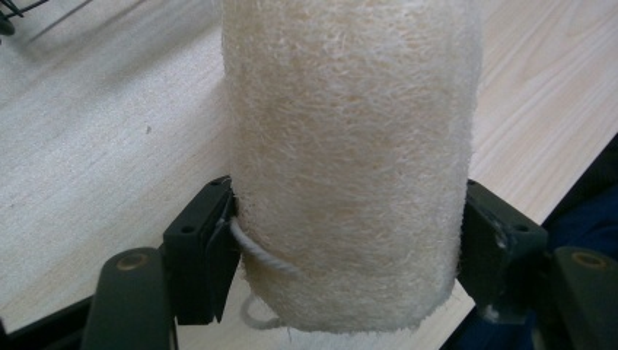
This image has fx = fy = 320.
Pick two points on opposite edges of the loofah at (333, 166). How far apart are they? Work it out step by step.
Physical size ~ 5.3 cm
Edges: (231, 166), (468, 166)
Size in the image = 468 - 231 = 237 px
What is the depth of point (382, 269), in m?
0.066
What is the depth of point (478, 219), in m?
0.076
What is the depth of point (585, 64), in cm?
17.5
